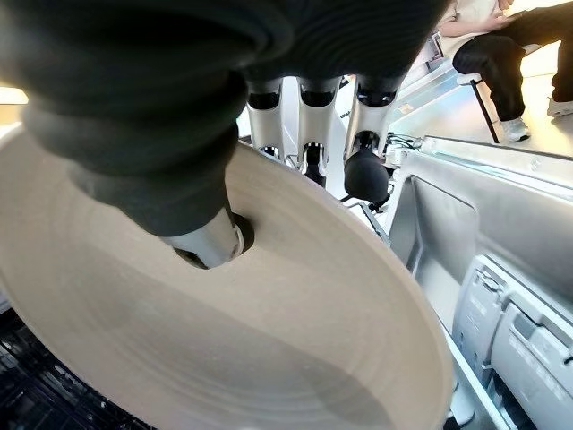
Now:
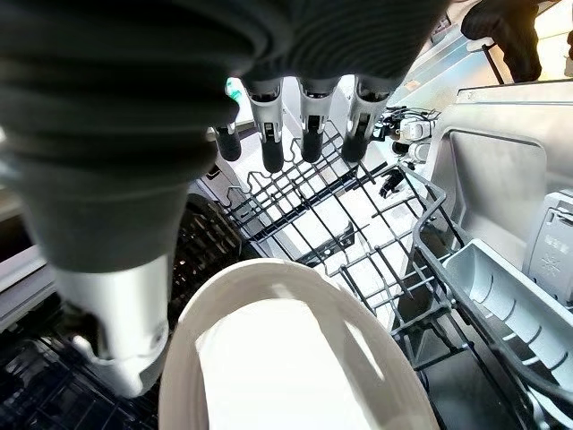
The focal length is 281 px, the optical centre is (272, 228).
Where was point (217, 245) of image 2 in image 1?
hidden
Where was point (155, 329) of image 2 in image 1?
moved
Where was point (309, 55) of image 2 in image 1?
on the gripper
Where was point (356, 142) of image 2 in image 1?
moved
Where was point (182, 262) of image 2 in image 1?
hidden
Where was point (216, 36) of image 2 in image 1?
on the gripper
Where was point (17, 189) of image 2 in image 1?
on the gripper
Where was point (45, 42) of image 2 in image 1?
on the gripper
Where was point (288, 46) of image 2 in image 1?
on the gripper
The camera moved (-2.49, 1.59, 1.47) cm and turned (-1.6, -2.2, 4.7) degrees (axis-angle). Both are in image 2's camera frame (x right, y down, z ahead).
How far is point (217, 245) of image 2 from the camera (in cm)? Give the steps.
Same point in image 1: hidden, so can't triangulate
Estimated depth ≈ 41.2 cm
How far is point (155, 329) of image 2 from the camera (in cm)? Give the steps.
Same point in image 1: it moved, so can't triangulate
Estimated depth ≈ 8.4 cm
